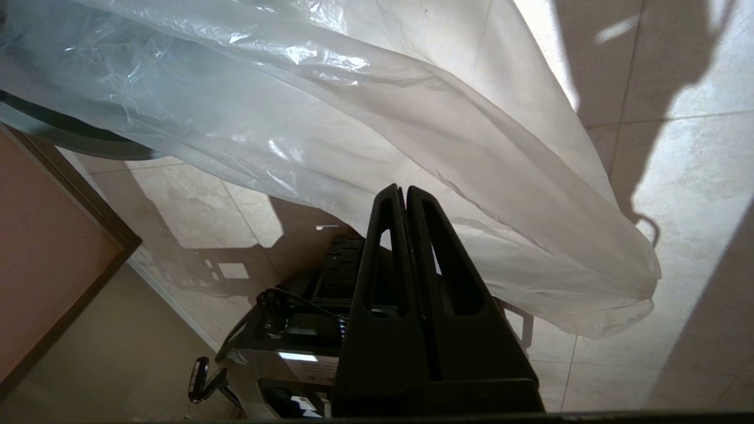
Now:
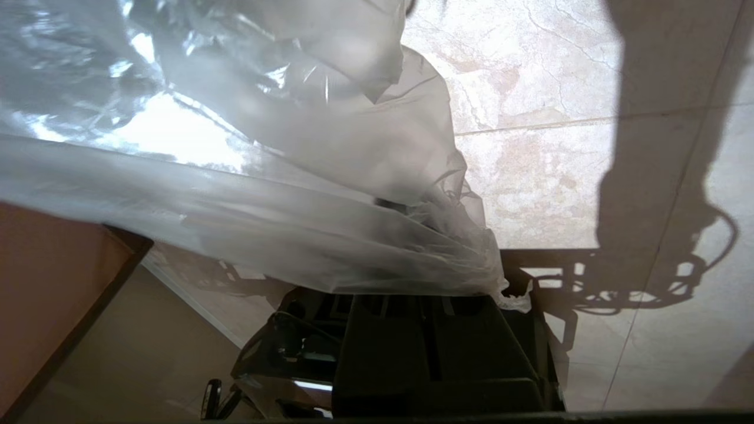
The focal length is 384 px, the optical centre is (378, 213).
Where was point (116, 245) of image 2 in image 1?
[107, 241]
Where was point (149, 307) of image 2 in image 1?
[131, 304]
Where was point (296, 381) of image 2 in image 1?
[279, 353]
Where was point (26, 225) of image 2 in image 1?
[25, 215]
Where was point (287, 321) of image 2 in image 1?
[274, 298]
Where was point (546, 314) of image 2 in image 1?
[506, 310]
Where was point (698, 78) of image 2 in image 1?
[612, 98]
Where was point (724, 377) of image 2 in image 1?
[661, 370]
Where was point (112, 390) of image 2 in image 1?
[90, 384]
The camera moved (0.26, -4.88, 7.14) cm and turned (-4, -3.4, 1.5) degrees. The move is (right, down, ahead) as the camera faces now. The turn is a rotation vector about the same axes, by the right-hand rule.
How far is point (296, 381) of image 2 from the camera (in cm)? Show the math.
In image 1: (279, 353)
Lens distortion: small
With the camera's turn undone = (279, 353) rotated by (4, 3.4, -1.5) degrees = (308, 324)
Disparity in y = 324 - 381 = -57 px
Pixels from centre = 324 - 213 = 111 px
Depth = (focal length * move down - pixels from centre * move ahead) / disparity = (384 * (-4.88) - 111 * 7.14) / (-57) = (-1873.92 - 792.54) / (-57) = -2666.46 / (-57) = 46.8 cm
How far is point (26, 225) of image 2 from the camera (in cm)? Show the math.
In image 1: (25, 215)
Lens distortion: small
With the camera's turn undone = (25, 215) rotated by (4, 3.4, -1.5) degrees = (64, 197)
Disparity in x = 64 - 26 = 38 px
Pixels from centre = 64 - 378 = -314 px
Depth = (focal length * move right - pixels from centre * move ahead) / disparity = (384 * 0.26 - (-314) * 7.14) / 38 = (99.84 - (-2241.96)) / 38 = 2341.8 / 38 = 61.6 cm
